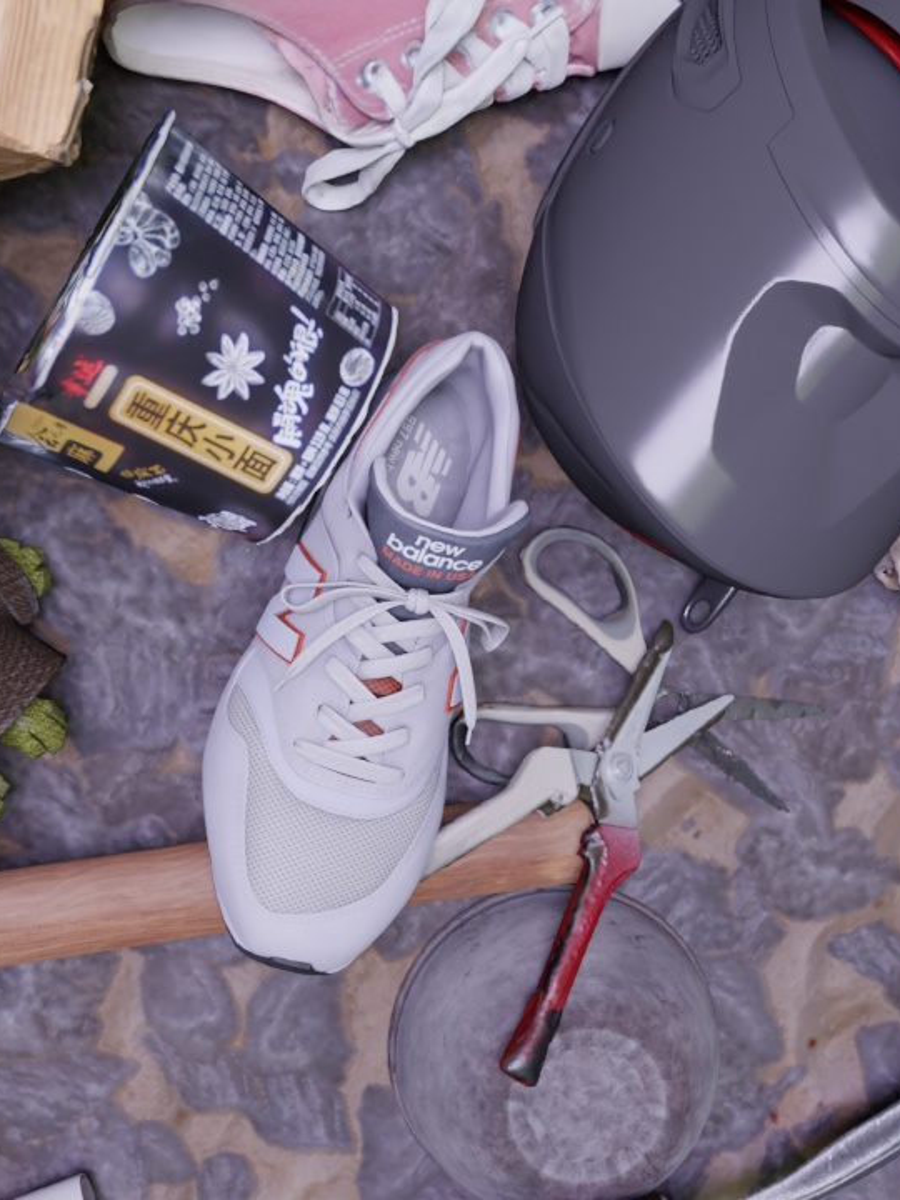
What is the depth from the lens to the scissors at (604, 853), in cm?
60.1
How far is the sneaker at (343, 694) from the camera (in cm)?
53.5
